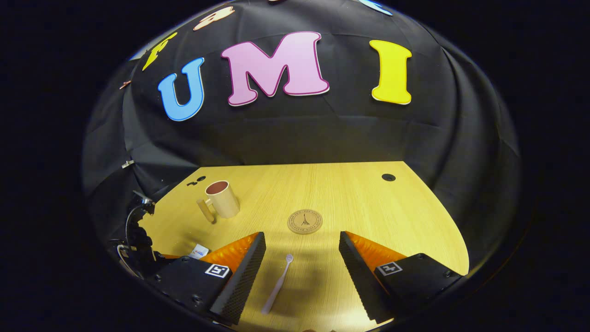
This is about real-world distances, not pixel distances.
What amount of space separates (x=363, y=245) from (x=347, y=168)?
48.8 centimetres

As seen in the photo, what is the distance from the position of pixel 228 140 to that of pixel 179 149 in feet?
1.179

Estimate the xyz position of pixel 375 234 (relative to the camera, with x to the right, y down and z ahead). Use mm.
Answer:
(182, 166, 275)

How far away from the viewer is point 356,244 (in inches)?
4.33

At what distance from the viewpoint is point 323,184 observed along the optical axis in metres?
0.487

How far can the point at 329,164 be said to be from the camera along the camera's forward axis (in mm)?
610

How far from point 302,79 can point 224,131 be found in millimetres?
383

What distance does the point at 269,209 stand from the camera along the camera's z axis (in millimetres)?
404

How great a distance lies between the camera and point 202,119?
51.7cm

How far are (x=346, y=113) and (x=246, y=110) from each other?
1.183 ft

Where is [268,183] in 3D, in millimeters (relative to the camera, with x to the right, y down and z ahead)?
(-100, 54, 526)

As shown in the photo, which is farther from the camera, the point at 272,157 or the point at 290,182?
the point at 272,157

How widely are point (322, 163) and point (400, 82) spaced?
0.504 m

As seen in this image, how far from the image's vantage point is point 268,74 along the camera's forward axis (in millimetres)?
396

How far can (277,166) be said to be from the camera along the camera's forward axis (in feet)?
2.108

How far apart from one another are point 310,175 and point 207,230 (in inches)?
16.11

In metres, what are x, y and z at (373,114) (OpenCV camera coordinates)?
(0.279, -0.229, 0.450)

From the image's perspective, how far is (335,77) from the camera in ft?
1.277

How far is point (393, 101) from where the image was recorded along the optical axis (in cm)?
39.8

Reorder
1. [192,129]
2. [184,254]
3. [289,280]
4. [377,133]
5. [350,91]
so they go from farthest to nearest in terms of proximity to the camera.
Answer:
[192,129]
[377,133]
[350,91]
[184,254]
[289,280]

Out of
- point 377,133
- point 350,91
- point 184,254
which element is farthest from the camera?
point 377,133

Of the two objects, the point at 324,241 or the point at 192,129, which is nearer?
the point at 324,241
